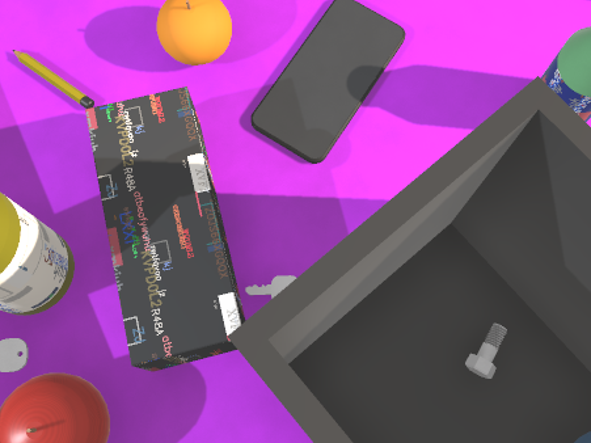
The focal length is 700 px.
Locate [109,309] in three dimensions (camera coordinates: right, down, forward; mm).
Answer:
(-142, 67, 540)

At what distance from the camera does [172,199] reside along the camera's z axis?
49.1 cm

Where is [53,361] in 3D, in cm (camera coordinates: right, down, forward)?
(-18.1, 10.4, 53.1)

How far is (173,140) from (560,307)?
0.298 meters

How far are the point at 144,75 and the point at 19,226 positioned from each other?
0.200m

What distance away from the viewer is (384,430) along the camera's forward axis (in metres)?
0.512

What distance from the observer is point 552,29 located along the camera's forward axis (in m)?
0.600

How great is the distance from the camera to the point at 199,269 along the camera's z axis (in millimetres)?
478

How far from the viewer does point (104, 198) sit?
1.614 ft

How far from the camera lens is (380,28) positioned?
0.593 m

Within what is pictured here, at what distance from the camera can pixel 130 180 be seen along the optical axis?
19.50 inches

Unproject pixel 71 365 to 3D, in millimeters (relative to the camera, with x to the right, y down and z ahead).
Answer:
(-167, 107, 530)

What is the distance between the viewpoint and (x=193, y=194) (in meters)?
0.492

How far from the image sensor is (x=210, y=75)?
23.29 inches
